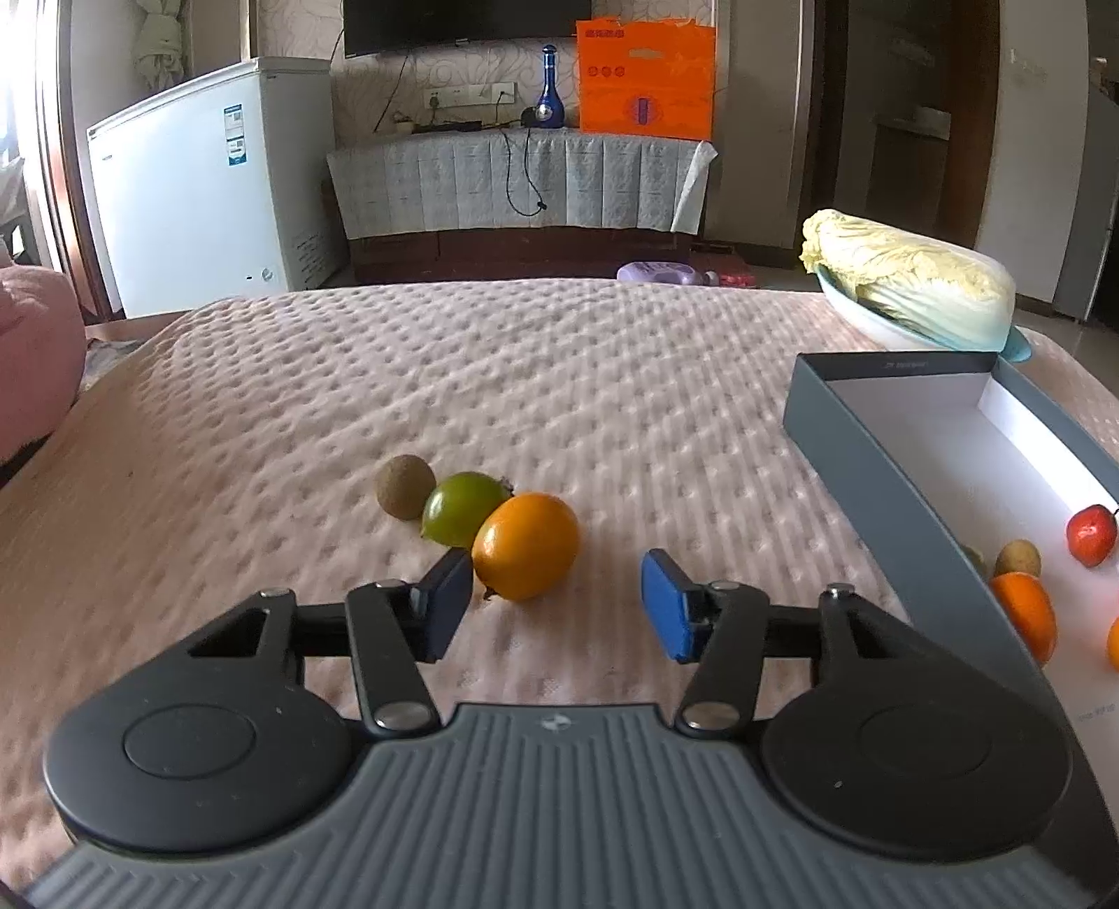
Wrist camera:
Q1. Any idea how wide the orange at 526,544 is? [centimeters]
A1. 3.8 centimetres

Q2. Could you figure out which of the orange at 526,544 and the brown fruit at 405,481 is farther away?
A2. the brown fruit

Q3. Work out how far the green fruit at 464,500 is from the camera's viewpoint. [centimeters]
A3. 18.2 centimetres

